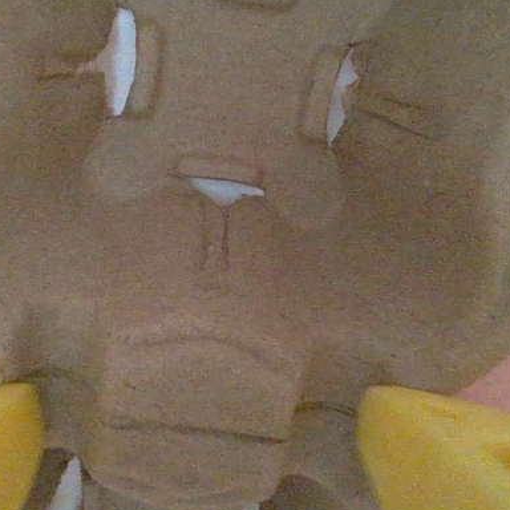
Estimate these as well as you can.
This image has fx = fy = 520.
Would the hand remain short of the pulp carrier @ (226, 157) following a 4.8cm forward move along its axis?

no

How far left or right should I steer the arm to line up with the pulp carrier @ (226, 157)? Use a full sentence.

Relative to the jaws, the side-to-side position of the pulp carrier @ (226, 157) is 0.5cm to the right.

